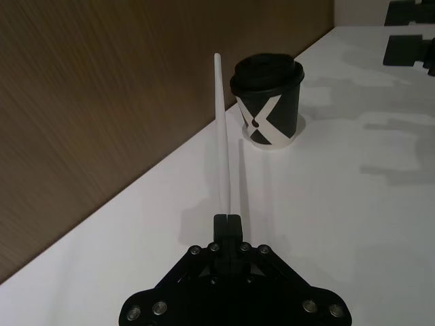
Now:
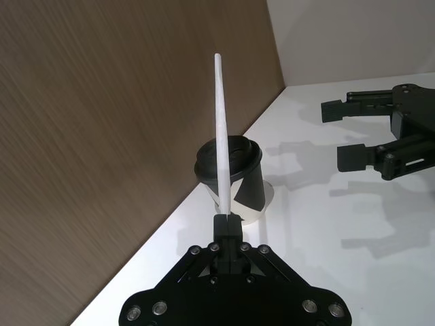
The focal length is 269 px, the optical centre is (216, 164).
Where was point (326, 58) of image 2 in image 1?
out of view
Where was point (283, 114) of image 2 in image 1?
[327, 53]
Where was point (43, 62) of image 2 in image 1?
out of view
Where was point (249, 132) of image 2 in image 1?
hidden
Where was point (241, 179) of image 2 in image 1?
[279, 96]
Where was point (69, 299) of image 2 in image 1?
[94, 190]
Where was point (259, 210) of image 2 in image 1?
[289, 137]
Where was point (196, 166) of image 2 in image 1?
[232, 79]
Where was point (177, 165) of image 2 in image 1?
[209, 84]
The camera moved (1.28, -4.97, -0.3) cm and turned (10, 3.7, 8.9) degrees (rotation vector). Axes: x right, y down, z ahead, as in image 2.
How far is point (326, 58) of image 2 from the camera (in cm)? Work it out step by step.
Match in image 1: out of view, so can't triangulate
Depth by eye: about 65.3 cm
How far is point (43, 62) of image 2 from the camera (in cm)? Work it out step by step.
Match in image 1: out of view, so can't triangulate
Depth by eye: about 29.0 cm
